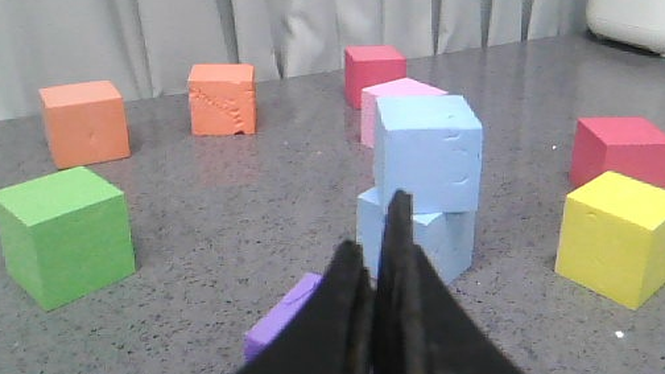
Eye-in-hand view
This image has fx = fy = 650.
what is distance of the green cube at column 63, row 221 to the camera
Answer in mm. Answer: I'd estimate 396 mm.
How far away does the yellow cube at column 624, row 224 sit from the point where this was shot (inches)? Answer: Close to 16 in.
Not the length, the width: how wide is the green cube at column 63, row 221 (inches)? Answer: Roughly 3 in.
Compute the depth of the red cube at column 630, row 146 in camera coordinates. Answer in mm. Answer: Approximately 525 mm.
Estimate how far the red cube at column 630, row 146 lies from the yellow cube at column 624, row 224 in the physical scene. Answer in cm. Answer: Looks like 13 cm.
